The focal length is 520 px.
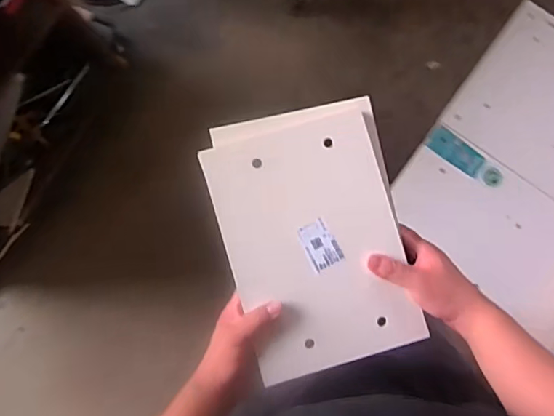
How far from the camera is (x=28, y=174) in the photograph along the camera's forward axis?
159.7 centimetres

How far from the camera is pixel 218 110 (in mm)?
1789

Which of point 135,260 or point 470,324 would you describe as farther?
point 135,260

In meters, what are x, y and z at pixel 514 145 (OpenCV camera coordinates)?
(0.541, -0.142, 1.179)

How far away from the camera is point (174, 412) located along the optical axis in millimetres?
562

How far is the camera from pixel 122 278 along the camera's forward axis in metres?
1.84

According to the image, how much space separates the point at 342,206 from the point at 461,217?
25.28 inches

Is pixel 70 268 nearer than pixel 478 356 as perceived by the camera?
No

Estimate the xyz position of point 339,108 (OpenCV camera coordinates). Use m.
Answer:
(0.074, -0.119, 0.616)

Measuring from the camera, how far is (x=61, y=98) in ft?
5.30

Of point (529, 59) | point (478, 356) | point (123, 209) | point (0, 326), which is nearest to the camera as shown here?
point (478, 356)

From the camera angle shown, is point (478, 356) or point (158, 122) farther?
point (158, 122)

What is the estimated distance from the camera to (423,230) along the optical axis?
3.936 feet

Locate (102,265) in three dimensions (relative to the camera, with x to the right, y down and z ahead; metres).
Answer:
(-0.610, 0.199, 1.806)

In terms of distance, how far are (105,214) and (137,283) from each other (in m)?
0.27

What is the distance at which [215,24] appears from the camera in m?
1.68

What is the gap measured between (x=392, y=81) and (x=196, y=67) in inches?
25.96

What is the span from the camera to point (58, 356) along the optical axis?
5.670 feet

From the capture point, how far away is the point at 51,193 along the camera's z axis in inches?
65.58

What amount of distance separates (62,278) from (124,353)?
1.143ft

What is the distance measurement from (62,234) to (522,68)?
143.1 centimetres

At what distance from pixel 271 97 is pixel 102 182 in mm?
650

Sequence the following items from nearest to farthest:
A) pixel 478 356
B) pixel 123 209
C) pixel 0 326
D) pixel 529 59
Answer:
pixel 478 356
pixel 529 59
pixel 0 326
pixel 123 209
